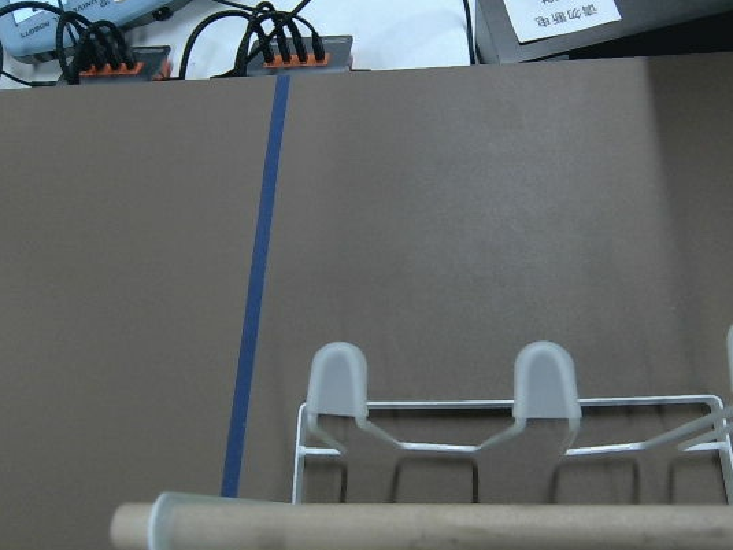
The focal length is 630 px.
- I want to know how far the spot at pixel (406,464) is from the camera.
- In camera coordinates, the spot at pixel (406,464) has a depth of 0.347 m.
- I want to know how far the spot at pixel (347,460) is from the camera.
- In camera coordinates, the spot at pixel (347,460) has a depth of 0.352 m.
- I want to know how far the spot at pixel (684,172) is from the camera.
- In camera coordinates, the spot at pixel (684,172) has a depth of 0.388 m.
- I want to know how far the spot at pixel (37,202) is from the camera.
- In camera coordinates, the spot at pixel (37,202) has a depth of 0.455 m.
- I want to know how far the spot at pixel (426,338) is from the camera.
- In camera coordinates, the spot at pixel (426,338) has a depth of 0.374 m.
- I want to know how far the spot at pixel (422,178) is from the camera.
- In camera coordinates, the spot at pixel (422,178) has a depth of 0.415 m.
